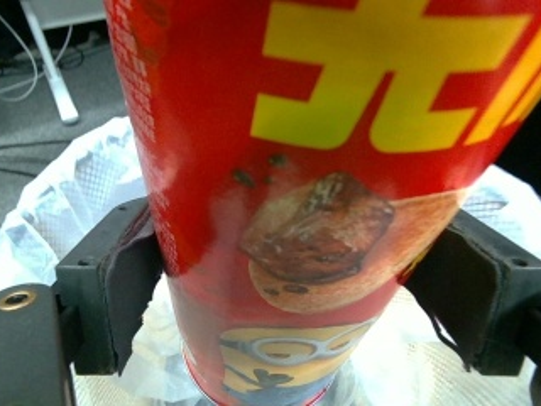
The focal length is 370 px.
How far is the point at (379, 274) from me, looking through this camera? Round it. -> Close to 7 centimetres.
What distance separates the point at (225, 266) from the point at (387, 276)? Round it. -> Close to 3 centimetres.
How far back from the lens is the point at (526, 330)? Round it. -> Somewhere near 7 centimetres.
